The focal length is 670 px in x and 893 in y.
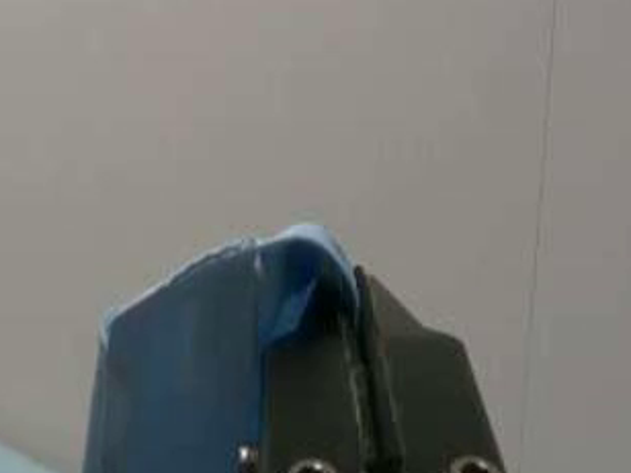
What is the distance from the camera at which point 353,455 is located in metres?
0.103

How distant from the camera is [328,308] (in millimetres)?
138

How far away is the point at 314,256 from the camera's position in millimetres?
136

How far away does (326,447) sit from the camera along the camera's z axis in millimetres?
105

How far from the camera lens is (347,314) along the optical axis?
0.137m

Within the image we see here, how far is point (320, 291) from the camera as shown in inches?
5.40
